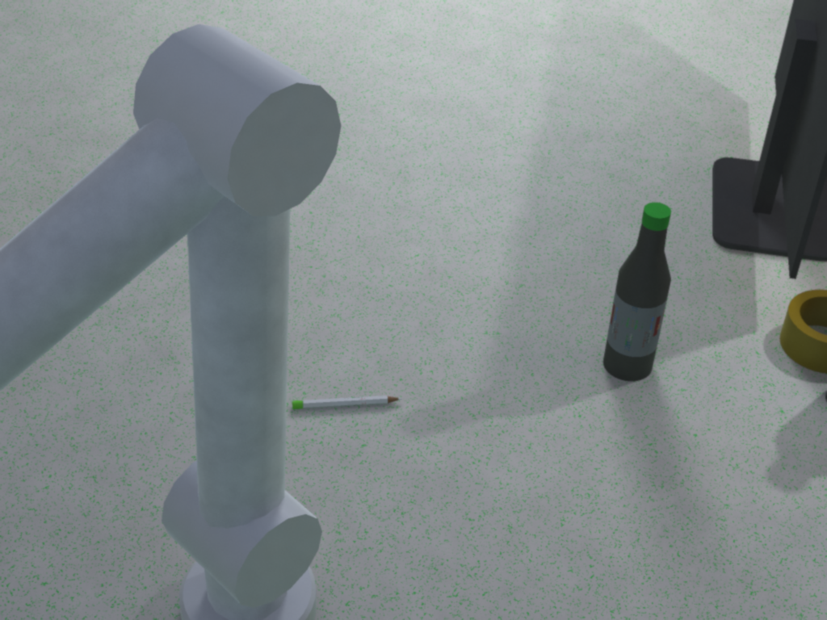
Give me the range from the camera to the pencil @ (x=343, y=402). Approximately 1.43 m.
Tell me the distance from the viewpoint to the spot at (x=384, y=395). Approximately 1.44 m.
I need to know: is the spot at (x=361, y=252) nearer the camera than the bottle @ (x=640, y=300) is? No.
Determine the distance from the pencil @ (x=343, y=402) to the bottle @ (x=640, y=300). Approximately 0.36 m.
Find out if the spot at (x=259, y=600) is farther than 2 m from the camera No.
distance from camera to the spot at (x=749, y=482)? Approximately 1.37 m.
